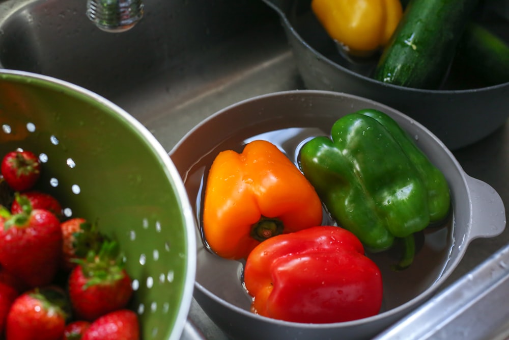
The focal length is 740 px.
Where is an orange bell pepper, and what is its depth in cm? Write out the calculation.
Location: (255, 199)
Endpoints: (203, 227), (303, 175)
Apparent span = sqrt((303 - 203)**2 + (227 - 175)**2) = 113 px
Physical span ~ 7.4 cm
Depth = focal length * physical span / apparent span = 740 * 7.4 / 113 = 48.5 cm
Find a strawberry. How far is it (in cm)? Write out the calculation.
Location: (100, 284)
Endpoints: (83, 318), (117, 243)
Apparent span = sqrt((117 - 83)**2 + (318 - 243)**2) = 82 px
Physical span ~ 4.3 cm
Depth = focal length * physical span / apparent span = 740 * 4.3 / 82 = 38.8 cm
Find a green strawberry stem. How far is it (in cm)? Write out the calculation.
Location: (103, 264)
Endpoints: (83, 286), (120, 253)
Apparent span = sqrt((120 - 83)**2 + (286 - 253)**2) = 50 px
Physical span ~ 2.6 cm
Depth = focal length * physical span / apparent span = 740 * 2.6 / 50 = 38.5 cm
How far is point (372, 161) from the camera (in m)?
0.494
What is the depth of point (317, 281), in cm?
44.4
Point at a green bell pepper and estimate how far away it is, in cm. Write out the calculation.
Location: (376, 181)
Endpoints: (318, 136), (425, 227)
Apparent span = sqrt((425 - 318)**2 + (227 - 136)**2) = 140 px
Physical span ~ 9.4 cm
Depth = focal length * physical span / apparent span = 740 * 9.4 / 140 = 49.7 cm
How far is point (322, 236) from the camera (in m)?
0.472
